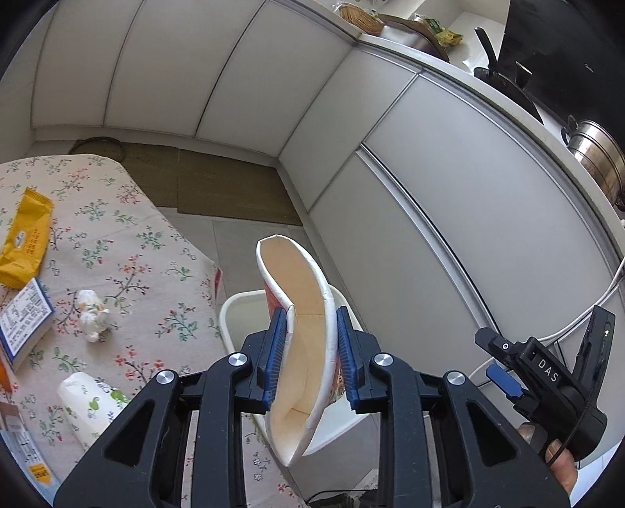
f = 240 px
* **range offset the spot at pixel (x=283, y=76) behind the spot at pixel (x=402, y=321):** 16.4 centimeters
* **Euclidean distance the spot at pixel (x=477, y=140) to the spot at pixel (x=245, y=444):** 66.9 centimeters
* **the spot at pixel (x=383, y=253) camera distance:** 61.3 centimeters
